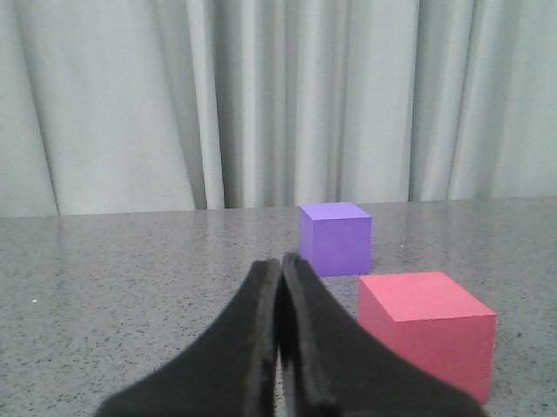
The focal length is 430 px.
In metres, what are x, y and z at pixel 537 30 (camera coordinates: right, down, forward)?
(0.420, -0.258, 0.699)

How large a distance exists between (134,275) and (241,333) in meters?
0.384

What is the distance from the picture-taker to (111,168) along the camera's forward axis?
0.641m

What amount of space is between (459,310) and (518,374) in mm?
82

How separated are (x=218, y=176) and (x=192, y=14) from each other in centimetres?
23.8

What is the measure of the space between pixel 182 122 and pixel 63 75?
0.172 m

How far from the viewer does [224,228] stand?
22.79 inches

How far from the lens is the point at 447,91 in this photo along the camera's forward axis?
0.685 m

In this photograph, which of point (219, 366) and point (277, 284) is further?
point (277, 284)

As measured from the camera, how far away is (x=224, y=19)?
0.638 m

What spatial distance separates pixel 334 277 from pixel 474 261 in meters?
0.160

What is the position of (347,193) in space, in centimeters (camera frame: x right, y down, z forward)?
(11.8, 0.7, 73.2)

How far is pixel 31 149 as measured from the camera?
0.612m

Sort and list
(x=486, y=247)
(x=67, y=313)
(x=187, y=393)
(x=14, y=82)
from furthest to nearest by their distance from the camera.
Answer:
1. (x=14, y=82)
2. (x=486, y=247)
3. (x=67, y=313)
4. (x=187, y=393)

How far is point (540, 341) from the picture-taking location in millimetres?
316

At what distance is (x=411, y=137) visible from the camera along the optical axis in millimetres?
709

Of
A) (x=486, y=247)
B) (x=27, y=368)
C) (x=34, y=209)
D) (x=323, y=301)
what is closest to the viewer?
(x=323, y=301)

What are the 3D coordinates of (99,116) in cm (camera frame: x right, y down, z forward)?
(-26.0, -10.5, 62.2)

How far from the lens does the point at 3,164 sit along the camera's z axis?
613 mm

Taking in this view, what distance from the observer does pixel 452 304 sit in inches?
9.83

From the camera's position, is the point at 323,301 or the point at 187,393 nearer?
the point at 187,393

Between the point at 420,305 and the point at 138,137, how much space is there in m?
0.503

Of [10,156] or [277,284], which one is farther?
[10,156]
